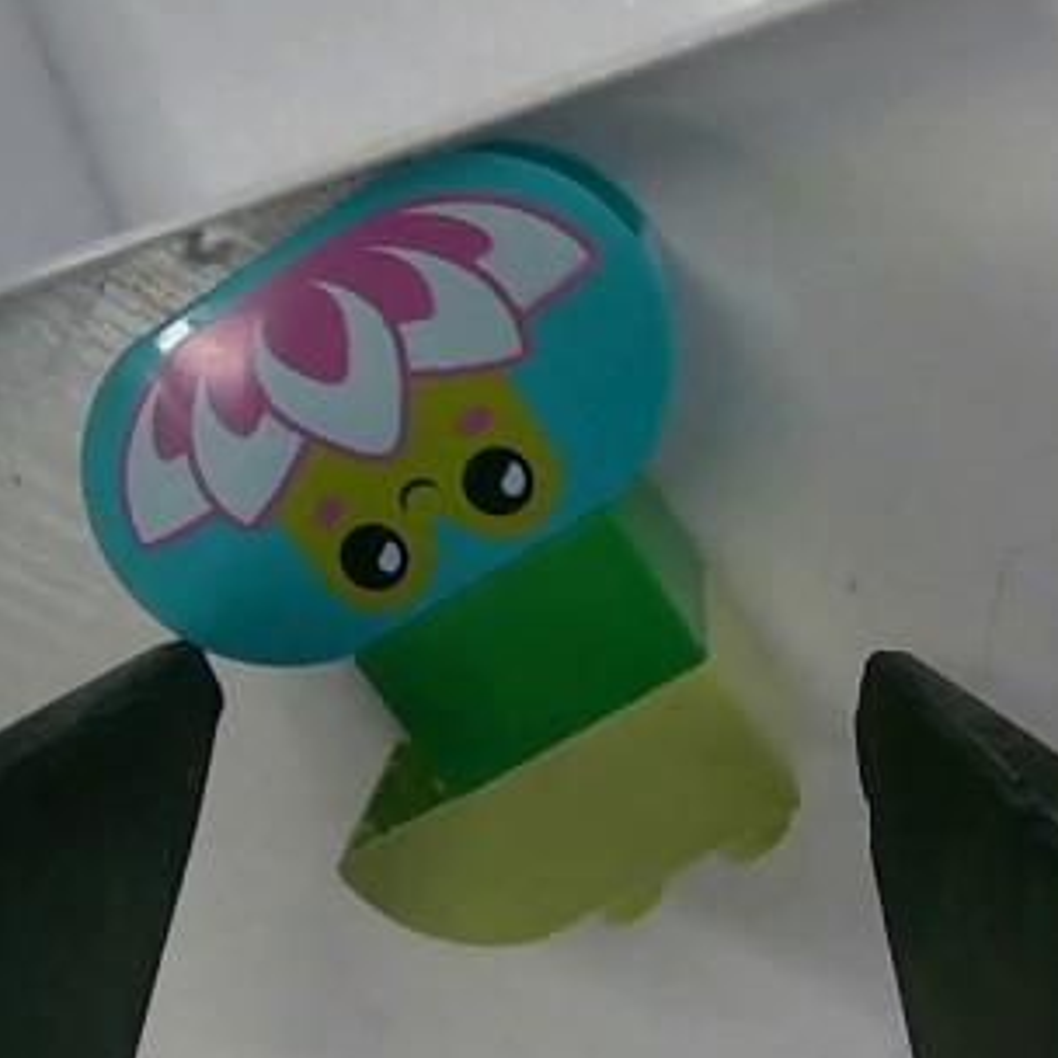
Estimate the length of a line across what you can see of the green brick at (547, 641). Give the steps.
Actual size ≈ 1.9 cm
Opposite edges: (503, 568), (597, 723)
Size in pixels = √((597 - 503)² + (723 - 568)²) = 181 px
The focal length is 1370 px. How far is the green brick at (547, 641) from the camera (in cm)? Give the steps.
Distance = focal length · actual size / size in pixels = 1370 · 1.9 / 181 = 14.4 cm
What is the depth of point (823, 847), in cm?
17.8
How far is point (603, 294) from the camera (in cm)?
12.8
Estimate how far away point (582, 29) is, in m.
0.147
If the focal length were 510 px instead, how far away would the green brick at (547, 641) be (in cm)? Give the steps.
Distance = focal length · actual size / size in pixels = 510 · 1.9 / 181 = 5.4 cm
